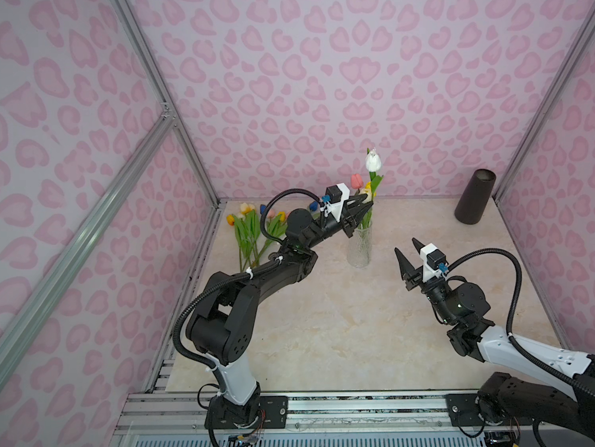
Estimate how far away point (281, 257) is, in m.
0.62
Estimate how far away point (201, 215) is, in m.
1.18
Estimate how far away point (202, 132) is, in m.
1.02
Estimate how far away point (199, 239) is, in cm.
115.9
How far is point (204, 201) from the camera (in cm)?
120.2
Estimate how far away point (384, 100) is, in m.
0.95
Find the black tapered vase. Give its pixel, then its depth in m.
(478, 189), 1.034 m
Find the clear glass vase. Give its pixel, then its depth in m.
(359, 252), 1.012 m
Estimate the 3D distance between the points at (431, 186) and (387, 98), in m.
0.44
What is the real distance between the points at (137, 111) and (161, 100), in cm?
10.7
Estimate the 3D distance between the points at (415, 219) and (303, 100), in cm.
59.9
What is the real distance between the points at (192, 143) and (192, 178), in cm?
13.5
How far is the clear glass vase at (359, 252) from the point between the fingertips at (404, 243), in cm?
29.2
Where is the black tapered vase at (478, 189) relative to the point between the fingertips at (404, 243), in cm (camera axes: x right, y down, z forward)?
32.0, -17.0, 29.4
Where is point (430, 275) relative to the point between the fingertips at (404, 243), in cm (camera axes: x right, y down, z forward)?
4.6, 6.8, -6.6
